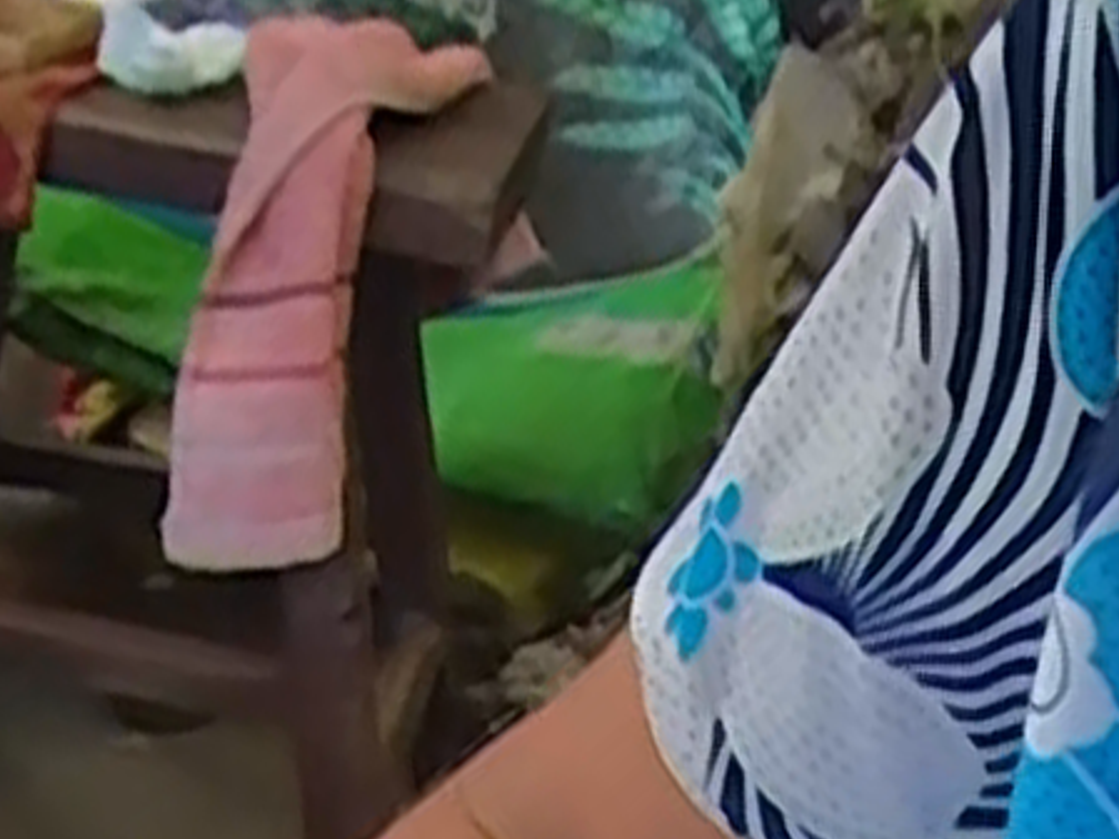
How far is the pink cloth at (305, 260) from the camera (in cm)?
84.3
